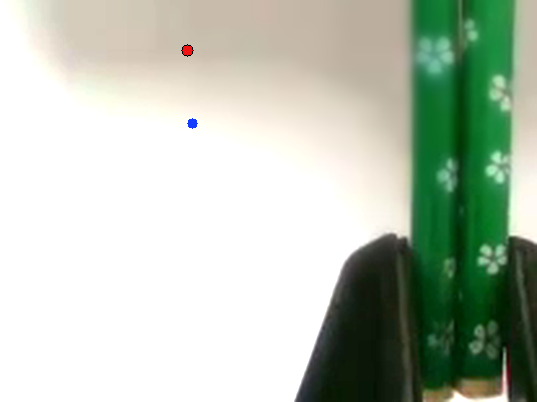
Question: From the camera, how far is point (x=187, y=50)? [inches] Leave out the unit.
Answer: 6.4

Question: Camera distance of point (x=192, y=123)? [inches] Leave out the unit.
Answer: 6.5

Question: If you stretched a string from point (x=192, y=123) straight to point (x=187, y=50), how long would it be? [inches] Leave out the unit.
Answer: 0.5

